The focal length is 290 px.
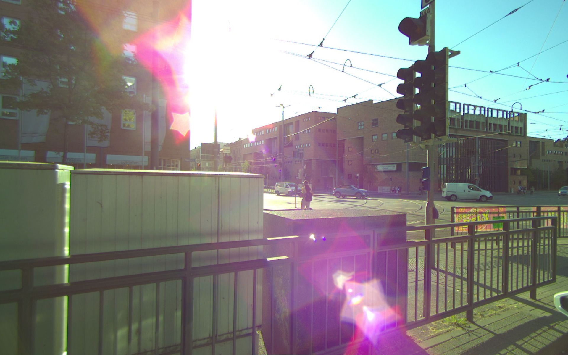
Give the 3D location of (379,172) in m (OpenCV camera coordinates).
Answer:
(21.65, -1.59, 67.18)

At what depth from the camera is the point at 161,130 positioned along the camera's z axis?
2213 cm

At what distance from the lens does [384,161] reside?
66.5 metres

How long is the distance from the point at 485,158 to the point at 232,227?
74113 millimetres

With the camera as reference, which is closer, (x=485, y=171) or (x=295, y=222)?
(x=295, y=222)

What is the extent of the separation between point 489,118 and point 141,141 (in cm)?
7984

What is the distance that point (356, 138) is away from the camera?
73437 millimetres

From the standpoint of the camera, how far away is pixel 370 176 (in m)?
61.5

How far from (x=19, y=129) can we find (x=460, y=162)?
2861 inches

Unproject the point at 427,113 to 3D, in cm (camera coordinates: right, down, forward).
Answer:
(229, -103, 473)

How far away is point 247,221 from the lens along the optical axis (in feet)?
37.8

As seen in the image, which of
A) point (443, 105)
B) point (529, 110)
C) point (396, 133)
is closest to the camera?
point (443, 105)

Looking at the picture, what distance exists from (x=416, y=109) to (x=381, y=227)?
19.9 feet

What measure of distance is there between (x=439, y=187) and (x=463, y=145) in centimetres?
4202

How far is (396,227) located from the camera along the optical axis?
10359 mm

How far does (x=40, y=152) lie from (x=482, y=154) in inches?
3047

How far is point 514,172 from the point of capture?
7814 cm

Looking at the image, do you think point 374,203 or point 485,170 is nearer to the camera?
point 374,203

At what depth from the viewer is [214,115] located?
32.6m

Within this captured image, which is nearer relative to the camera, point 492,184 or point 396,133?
point 396,133

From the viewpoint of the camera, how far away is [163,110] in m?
22.3

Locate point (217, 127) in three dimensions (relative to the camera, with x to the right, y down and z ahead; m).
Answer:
(-7.66, -5.62, 32.67)

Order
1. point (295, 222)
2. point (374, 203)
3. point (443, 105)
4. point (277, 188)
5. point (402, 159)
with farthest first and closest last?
point (402, 159)
point (277, 188)
point (374, 203)
point (295, 222)
point (443, 105)
